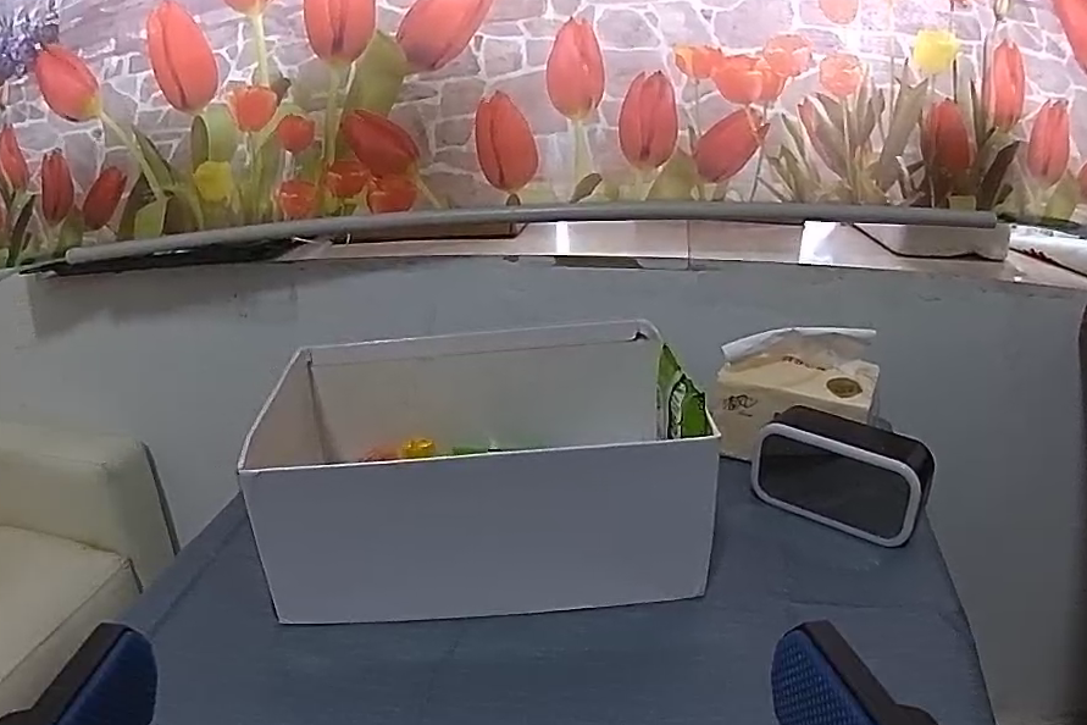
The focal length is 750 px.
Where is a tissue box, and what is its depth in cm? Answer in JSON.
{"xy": [750, 389], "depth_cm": 57.3}
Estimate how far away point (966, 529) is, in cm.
73.9
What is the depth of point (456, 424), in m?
0.629
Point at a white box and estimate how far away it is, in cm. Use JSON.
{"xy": [602, 505], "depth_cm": 42.8}
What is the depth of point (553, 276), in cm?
77.4
